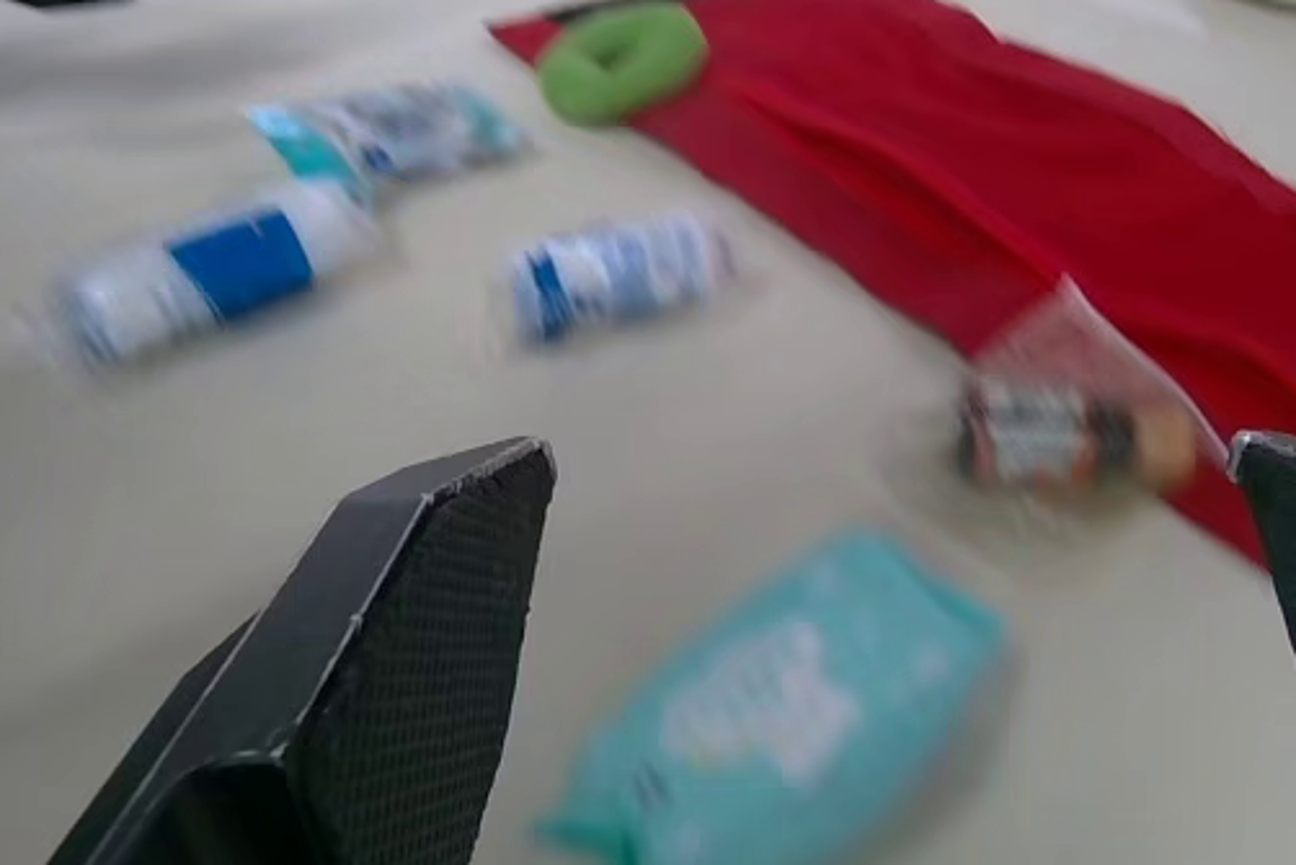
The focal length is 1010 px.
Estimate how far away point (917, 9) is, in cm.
49.3
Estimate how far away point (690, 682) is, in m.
0.20
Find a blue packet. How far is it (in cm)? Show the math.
Position in the image: (791, 724)
Edge pixels: (693, 643), (856, 840)
Apparent size = √((856 − 693)² + (840 − 643)²) = 256 px
Real size ≈ 5.0 cm
Distance = focal length × real size ÷ apparent size = 1010 × 5.0 ÷ 256 = 19.7 cm
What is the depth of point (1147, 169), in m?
0.39
